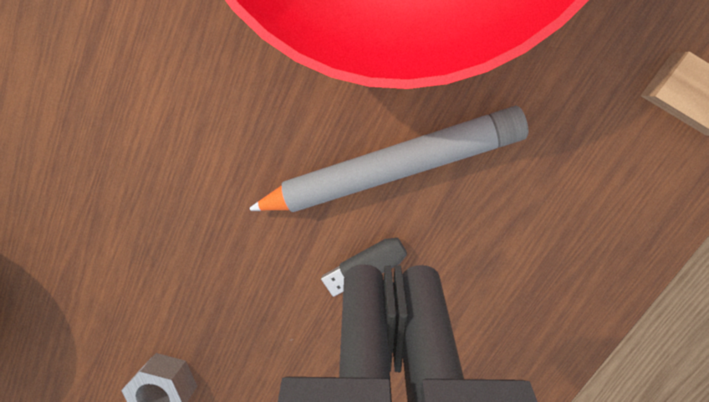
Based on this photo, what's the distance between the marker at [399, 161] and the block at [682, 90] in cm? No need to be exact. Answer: approx 12 cm
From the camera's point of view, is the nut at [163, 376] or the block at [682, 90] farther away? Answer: Looks like the nut.
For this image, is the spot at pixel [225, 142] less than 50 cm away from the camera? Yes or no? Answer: yes
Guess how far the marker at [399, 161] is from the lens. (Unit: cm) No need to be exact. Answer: I'd say 18 cm.
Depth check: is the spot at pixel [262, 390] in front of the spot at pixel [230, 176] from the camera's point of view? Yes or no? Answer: no
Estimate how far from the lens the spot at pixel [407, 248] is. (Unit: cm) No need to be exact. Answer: It's 21 cm away.
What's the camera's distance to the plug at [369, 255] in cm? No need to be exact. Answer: 21 cm from the camera.
